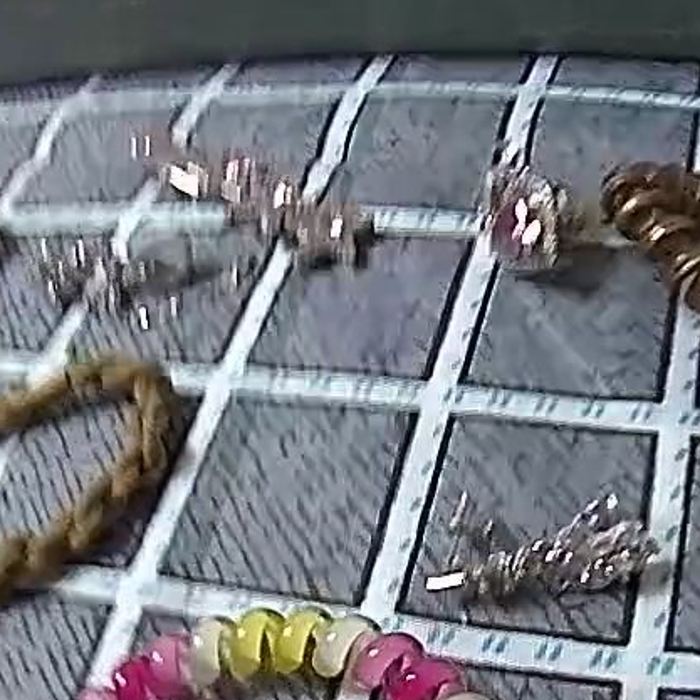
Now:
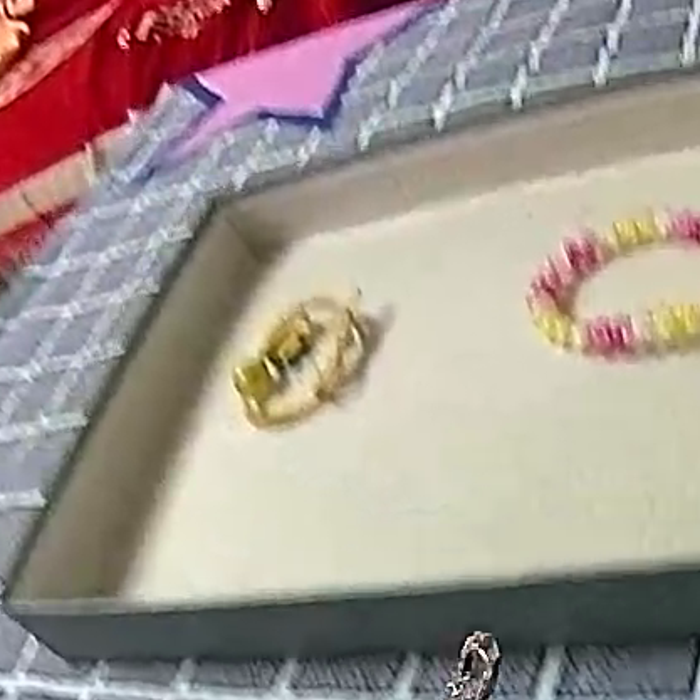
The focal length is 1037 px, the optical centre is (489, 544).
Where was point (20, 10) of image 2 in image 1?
out of view
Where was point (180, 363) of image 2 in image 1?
out of view
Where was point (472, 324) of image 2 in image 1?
out of view
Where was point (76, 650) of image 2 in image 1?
out of view
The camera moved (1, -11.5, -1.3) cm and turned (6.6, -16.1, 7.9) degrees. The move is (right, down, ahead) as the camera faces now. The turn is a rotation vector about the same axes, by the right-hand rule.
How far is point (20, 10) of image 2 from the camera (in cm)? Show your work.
Match in image 1: out of view, so can't triangulate
Depth ≈ 158.5 cm
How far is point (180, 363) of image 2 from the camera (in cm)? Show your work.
Match in image 1: out of view, so can't triangulate
Depth ≈ 38.5 cm
